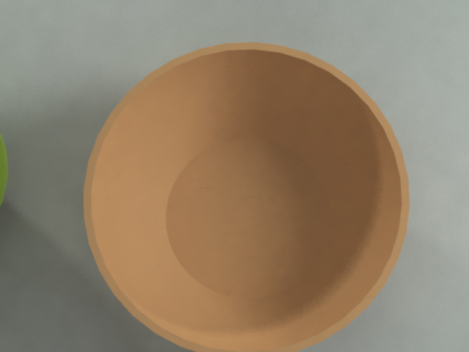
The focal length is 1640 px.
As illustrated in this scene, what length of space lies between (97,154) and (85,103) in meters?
0.05

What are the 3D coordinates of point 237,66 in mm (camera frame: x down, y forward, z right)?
(-43, 647, 1)

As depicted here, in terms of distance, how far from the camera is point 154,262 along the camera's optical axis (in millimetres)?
647

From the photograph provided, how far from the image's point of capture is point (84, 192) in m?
0.63

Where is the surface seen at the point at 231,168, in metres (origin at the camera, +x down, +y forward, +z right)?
(-0.003, 0.662, -0.001)

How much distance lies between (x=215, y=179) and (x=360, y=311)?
0.291ft

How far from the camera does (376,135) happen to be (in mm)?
636

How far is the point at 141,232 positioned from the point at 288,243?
0.192ft

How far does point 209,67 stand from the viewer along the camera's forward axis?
64.6cm

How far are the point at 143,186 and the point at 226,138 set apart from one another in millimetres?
40

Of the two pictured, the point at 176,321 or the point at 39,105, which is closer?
the point at 176,321

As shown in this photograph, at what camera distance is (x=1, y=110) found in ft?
2.22

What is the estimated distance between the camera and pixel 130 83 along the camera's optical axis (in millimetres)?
677

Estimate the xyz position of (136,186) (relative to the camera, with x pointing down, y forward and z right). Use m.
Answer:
(0.004, 0.651, -0.039)

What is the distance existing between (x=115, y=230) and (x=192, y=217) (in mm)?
36

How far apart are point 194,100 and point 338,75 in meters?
0.06

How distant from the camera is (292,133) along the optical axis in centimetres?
66.1

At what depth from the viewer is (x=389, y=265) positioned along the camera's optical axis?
2.020 feet

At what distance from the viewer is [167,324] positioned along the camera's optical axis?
62.1cm
